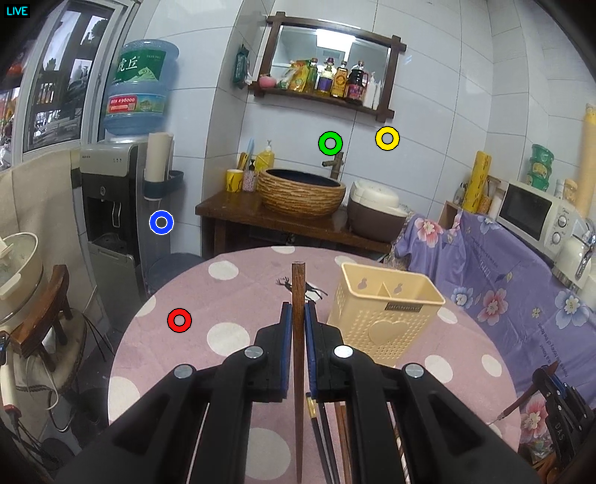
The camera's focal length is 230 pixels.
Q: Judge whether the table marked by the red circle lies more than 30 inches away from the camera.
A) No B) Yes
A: A) No
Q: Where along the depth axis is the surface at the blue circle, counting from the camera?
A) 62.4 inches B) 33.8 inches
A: B) 33.8 inches
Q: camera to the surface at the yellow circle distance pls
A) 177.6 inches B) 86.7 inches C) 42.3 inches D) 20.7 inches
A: C) 42.3 inches
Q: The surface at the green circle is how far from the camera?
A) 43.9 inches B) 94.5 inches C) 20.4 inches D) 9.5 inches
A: A) 43.9 inches
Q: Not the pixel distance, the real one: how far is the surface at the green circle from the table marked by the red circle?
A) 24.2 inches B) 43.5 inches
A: B) 43.5 inches
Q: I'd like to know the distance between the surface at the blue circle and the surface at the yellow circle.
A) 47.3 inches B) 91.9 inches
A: A) 47.3 inches
